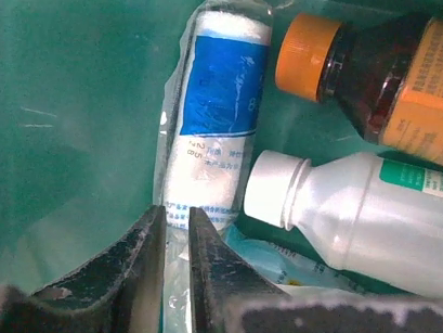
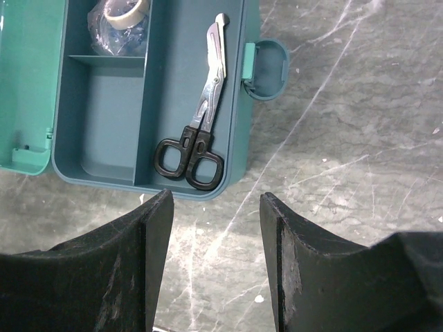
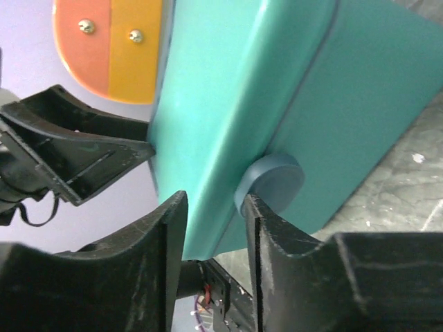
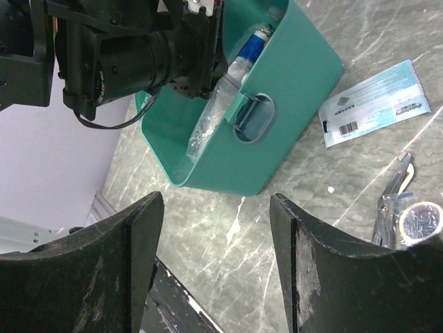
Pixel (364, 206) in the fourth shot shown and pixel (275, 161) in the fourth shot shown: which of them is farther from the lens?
pixel (275, 161) in the fourth shot shown

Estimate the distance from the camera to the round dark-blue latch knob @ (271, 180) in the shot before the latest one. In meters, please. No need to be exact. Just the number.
0.15

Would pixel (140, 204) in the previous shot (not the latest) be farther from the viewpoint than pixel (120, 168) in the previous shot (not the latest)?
Yes.

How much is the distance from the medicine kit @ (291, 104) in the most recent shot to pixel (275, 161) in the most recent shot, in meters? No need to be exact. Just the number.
0.08

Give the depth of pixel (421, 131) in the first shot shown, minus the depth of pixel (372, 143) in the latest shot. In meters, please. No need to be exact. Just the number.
-0.15

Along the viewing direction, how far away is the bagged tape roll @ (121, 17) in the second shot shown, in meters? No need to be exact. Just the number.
0.22

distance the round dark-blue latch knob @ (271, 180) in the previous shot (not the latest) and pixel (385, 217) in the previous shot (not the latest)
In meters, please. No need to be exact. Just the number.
0.13

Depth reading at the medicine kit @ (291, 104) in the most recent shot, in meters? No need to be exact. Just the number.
0.29

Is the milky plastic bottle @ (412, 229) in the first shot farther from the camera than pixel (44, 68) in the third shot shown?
No.

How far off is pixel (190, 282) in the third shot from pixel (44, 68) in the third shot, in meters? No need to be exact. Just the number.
0.57

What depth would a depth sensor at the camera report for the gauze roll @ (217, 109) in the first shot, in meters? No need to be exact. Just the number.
0.16

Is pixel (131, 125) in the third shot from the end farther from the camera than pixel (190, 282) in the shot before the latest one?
No.

